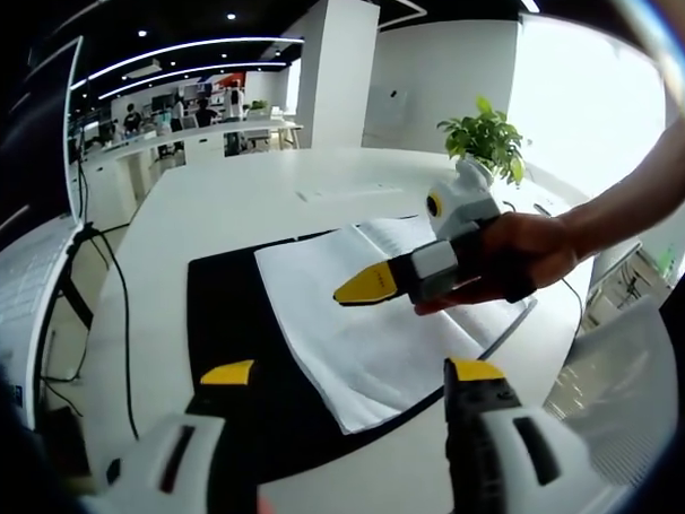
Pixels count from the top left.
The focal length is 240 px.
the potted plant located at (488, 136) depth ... 68.8 cm
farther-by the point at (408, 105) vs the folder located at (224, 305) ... 241.6 cm
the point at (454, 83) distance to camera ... 203.8 cm
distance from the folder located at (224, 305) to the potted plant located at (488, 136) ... 96.0 cm
